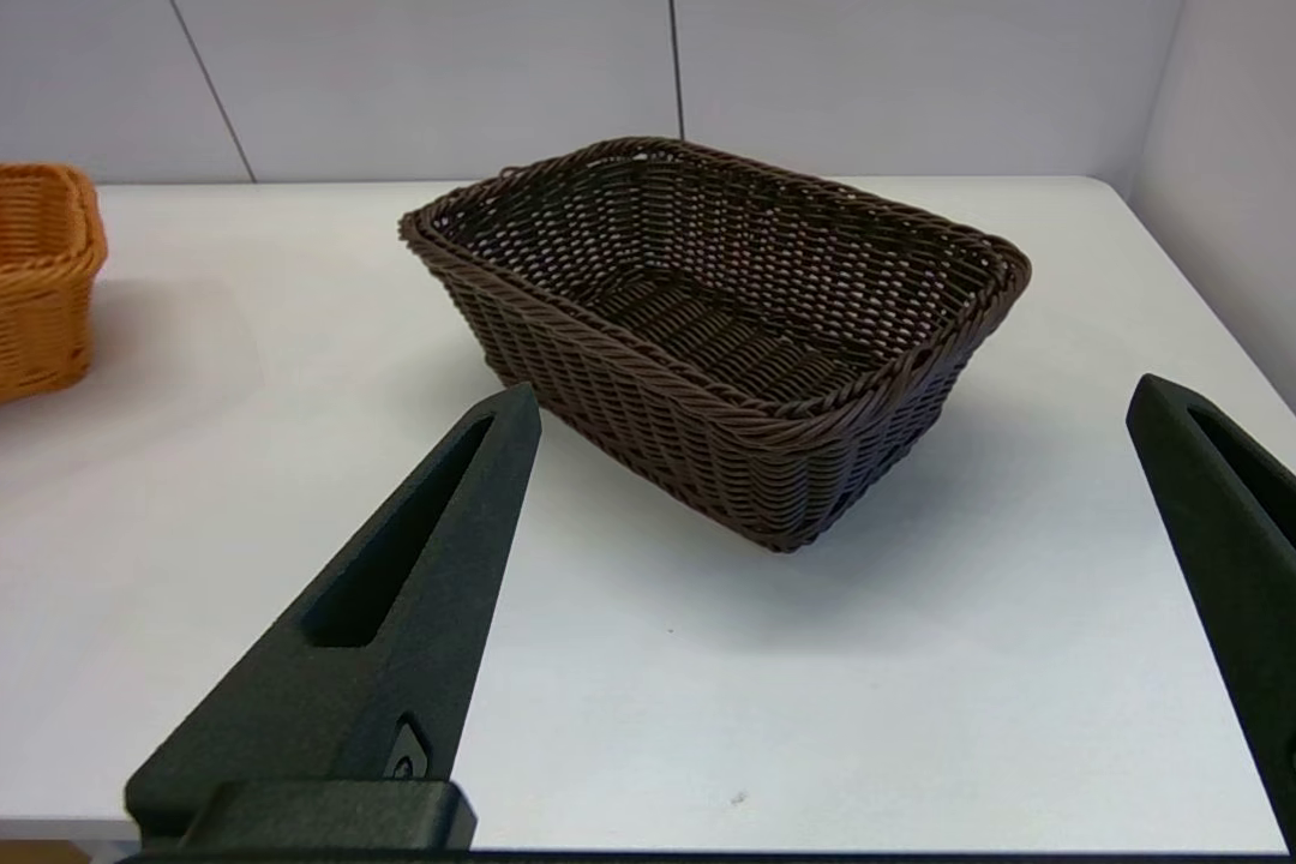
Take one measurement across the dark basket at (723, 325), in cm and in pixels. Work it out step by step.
Actual size ~ 19.4 cm
Opposite edges: (587, 439), (772, 167)
Apparent size = sqrt((772 - 587)**2 + (439 - 167)**2) = 329 px
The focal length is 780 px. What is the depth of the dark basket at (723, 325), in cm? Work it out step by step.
Depth = focal length * actual size / apparent size = 780 * 19.4 / 329 = 46.0 cm
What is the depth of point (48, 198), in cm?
51.6
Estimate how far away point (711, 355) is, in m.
0.47
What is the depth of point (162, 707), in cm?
30.6
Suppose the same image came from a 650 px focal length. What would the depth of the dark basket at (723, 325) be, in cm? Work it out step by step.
Depth = focal length * actual size / apparent size = 650 * 19.4 / 329 = 38.3 cm
